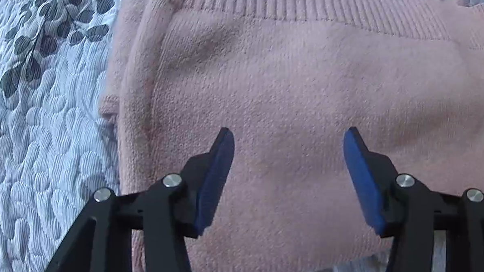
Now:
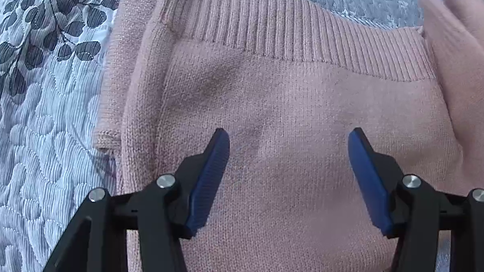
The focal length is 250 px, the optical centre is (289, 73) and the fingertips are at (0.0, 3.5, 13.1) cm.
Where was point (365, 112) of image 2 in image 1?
[378, 66]
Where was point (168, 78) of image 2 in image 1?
[165, 42]
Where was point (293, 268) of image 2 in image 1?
[295, 237]
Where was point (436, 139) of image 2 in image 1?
[460, 95]
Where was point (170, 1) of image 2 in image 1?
out of view
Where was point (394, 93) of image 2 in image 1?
[410, 49]
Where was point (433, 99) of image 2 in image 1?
[452, 57]
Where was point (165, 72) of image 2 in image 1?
[162, 37]
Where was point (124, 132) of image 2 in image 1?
[122, 95]
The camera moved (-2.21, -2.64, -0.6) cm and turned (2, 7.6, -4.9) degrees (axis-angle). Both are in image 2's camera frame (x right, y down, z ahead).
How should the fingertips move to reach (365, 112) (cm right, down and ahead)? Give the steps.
Same point in image 1: (378, 66)
Lens distortion: small
Corrected for the turn = (378, 66) rotated by (-2, -7.6, 4.9) degrees = (342, 81)
Parallax in y = 81 - 112 = -31 px
Pixels from centre = 81 - 73 = 8 px
Depth = (focal length * move down - pixels from centre * move ahead) / parallax = (250 * (-2.64) - 8 * (-0.6)) / (-31) = (-660 - (-4.8)) / (-31) = -655.2 / (-31) = 21.1 cm
Right of the camera ≈ 6.7 cm
Down from the camera ≈ 3.5 cm
From the fingertips = (right, down, depth) - fingertips = (6.7, 3.5, 21.1) - (0.0, 3.5, 13.1) = (6.7, 0.0, 8.0) cm
Between the fingers? no
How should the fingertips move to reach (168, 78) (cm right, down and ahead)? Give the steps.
Same point in image 1: (165, 42)
Lens distortion: significant, but it mostly cancels in the depth
Corrected for the turn = (165, 42) rotated by (-2, -7.6, 4.9) degrees = (124, 36)
Parallax in x = 124 - 168 = -44 px
Pixels from centre = 124 - 289 = -165 px
Depth = (focal length * move right - pixels from centre * move ahead) / parallax = (250 * (-2.21) - (-165) * (-0.6)) / (-44) = (-552.5 - 99) / (-44) = -651.5 / (-44) = 14.8 cm
Right of the camera ≈ -7.8 cm
Down from the camera ≈ 0.3 cm
From the fingertips = (right, down, depth) - fingertips = (-7.8, 0.3, 14.8) - (0.0, 3.5, 13.1) = (-7.8, -3.2, 1.7) cm
Between the fingers? no
